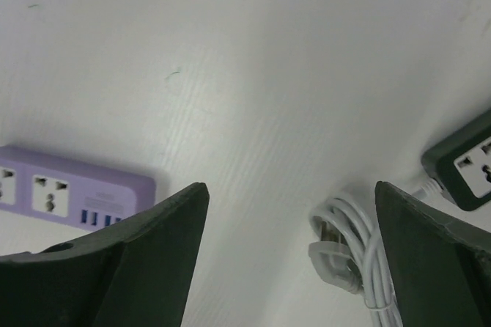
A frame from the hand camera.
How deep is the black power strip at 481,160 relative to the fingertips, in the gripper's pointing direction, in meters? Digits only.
0.058
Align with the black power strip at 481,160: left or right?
right
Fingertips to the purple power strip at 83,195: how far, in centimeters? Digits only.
21.5
